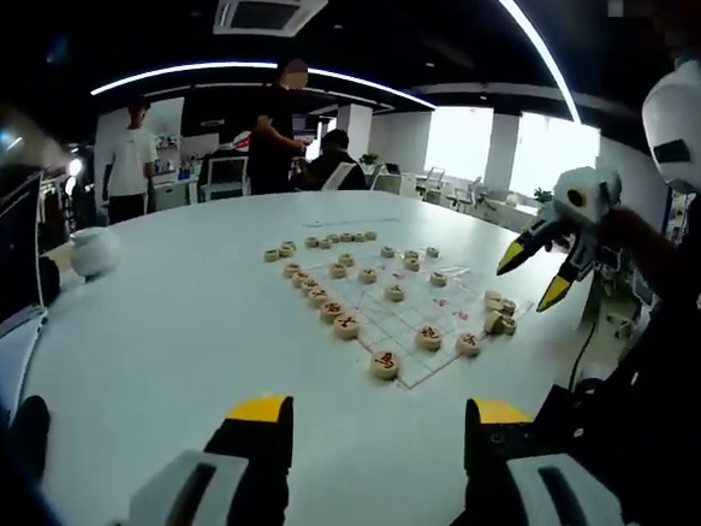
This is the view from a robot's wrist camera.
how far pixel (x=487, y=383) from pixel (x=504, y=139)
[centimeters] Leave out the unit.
508.8
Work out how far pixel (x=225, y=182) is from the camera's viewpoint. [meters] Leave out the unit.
2.420
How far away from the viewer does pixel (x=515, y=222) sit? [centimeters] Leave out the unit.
200.6
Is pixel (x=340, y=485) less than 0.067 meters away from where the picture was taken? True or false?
false
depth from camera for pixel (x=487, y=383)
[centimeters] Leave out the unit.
18.8
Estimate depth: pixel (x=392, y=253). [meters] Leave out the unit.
0.455
